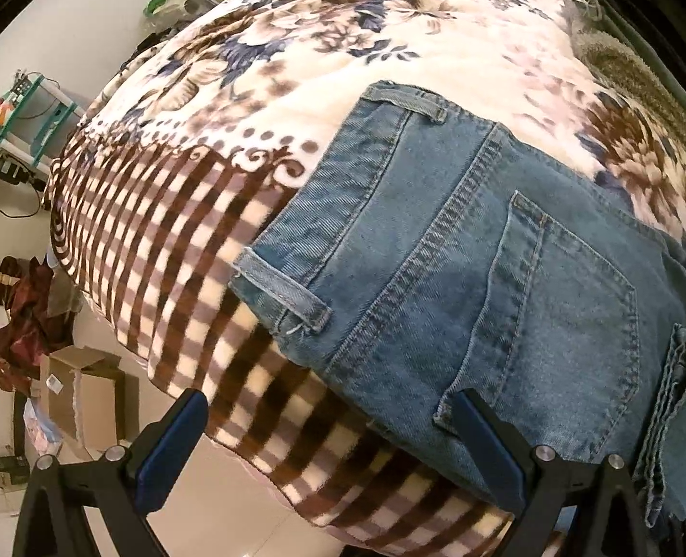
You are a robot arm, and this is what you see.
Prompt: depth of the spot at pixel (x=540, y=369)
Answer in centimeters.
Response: 12.1

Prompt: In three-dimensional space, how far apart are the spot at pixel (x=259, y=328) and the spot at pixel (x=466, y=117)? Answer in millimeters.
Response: 181

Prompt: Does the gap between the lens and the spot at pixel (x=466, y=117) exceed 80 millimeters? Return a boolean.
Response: true

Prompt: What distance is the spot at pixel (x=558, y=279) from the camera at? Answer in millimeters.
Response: 133

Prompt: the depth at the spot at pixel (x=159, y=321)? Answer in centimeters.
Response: 18.1

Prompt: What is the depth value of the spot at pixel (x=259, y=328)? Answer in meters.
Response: 0.166

